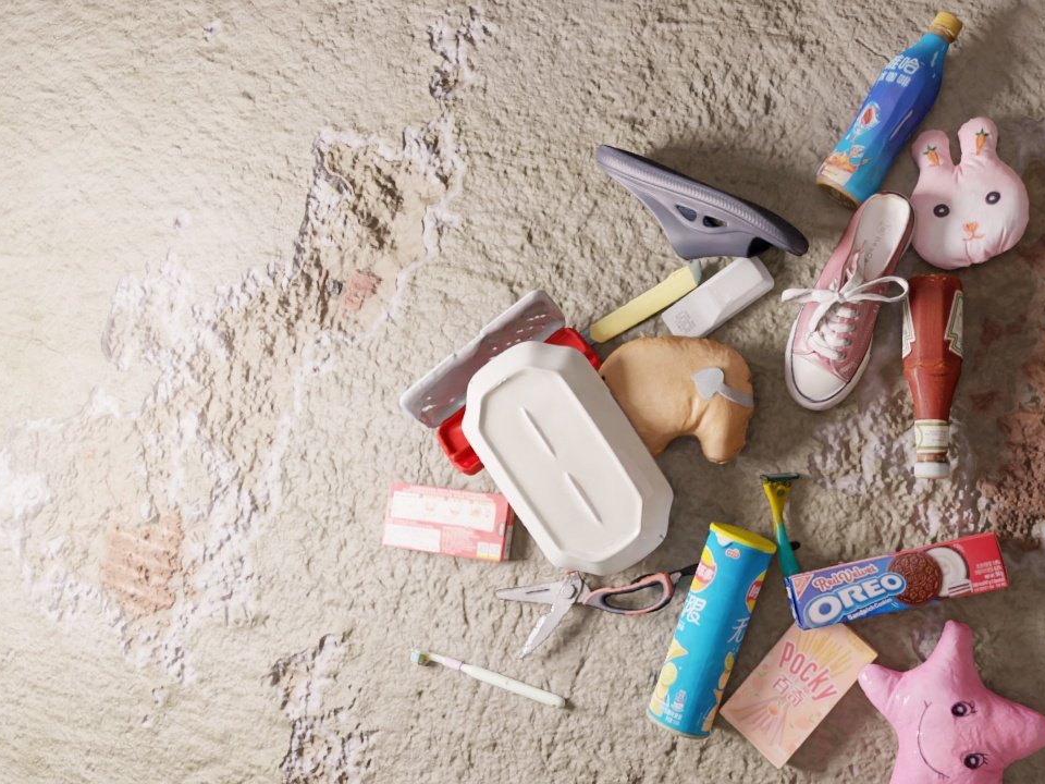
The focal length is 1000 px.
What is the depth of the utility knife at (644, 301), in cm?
112.6
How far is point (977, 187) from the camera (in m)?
1.004
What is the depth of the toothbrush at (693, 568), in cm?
107.3
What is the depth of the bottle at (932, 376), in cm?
101.3
